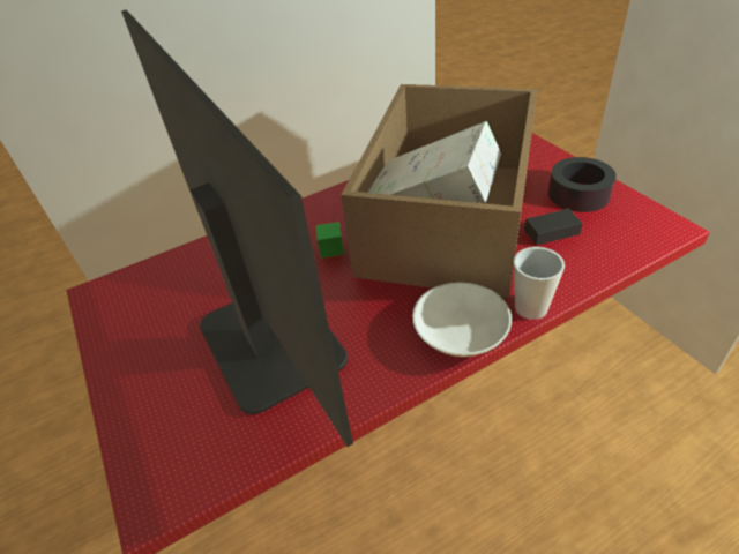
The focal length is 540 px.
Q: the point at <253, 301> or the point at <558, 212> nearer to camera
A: The point at <253, 301>.
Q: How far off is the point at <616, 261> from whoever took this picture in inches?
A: I'd say 35.0 in.
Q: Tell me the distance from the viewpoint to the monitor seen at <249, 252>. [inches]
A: About 24.0 in.
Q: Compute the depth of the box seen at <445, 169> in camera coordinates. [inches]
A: 31.0 in or so.
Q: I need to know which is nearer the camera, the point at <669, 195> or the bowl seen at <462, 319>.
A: That would be the bowl seen at <462, 319>.
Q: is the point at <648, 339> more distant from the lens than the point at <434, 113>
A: Yes
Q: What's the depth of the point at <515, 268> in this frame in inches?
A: The depth is 30.2 in.
